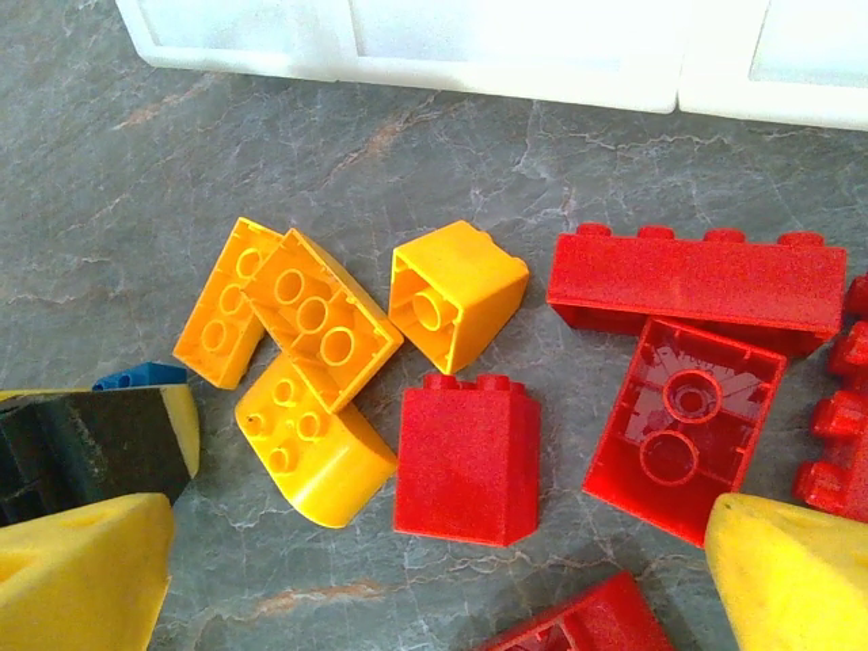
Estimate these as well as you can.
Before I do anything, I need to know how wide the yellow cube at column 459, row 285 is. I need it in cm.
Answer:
It's about 4.2 centimetres across.
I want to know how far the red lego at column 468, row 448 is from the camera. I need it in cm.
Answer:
13.8 centimetres from the camera.
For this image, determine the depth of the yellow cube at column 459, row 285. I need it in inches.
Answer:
6.0 inches from the camera.
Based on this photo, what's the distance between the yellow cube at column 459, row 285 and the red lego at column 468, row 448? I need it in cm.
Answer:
Around 4.6 centimetres.
